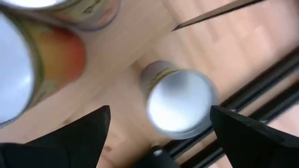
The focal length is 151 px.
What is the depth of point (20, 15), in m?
0.076
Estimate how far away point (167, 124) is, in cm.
14.0
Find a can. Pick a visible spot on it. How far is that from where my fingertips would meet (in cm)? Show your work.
Where the fingertips would meet: at (163, 110), depth ≈ 10.9 cm
Can: at (179, 105), depth ≈ 13.8 cm
Ahead = object depth - fingertip depth = 13.8 - 10.9 = 2.9 cm
Right of the fingertips ≈ 1.8 cm
Down from the fingertips ≈ 0.0 cm
Total distance = √(ahead² + right² + down²) = √(2.9² + 1.8² + 0.0²) = 3.4 cm
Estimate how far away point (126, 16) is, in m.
0.163
